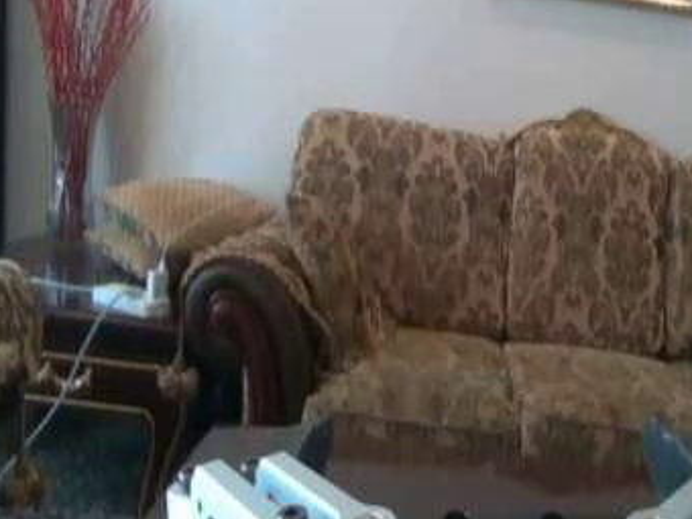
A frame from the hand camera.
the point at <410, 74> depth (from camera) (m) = 2.512
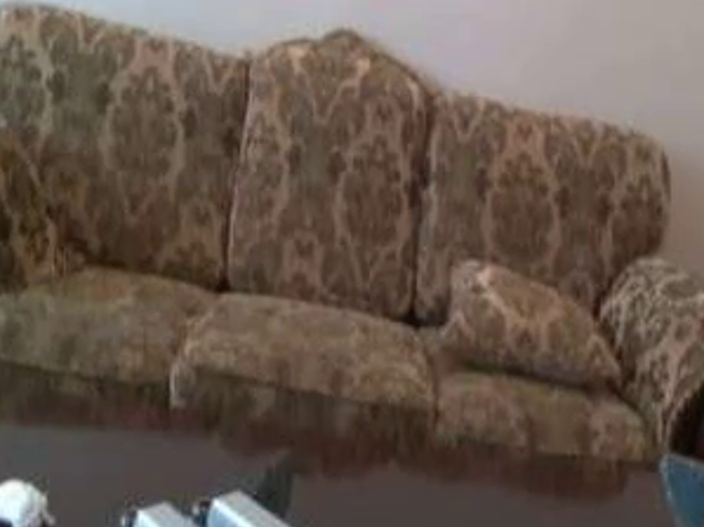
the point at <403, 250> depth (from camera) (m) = 2.281
